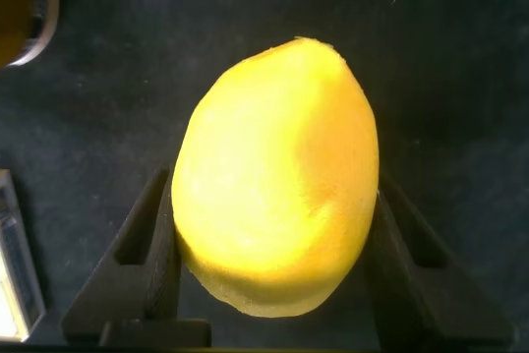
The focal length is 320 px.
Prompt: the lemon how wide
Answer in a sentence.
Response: The lemon has a width of 62 mm.

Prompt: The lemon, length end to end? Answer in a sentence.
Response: The length of the lemon is about 89 mm.

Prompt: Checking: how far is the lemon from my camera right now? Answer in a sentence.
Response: The depth of the lemon is 82 mm.

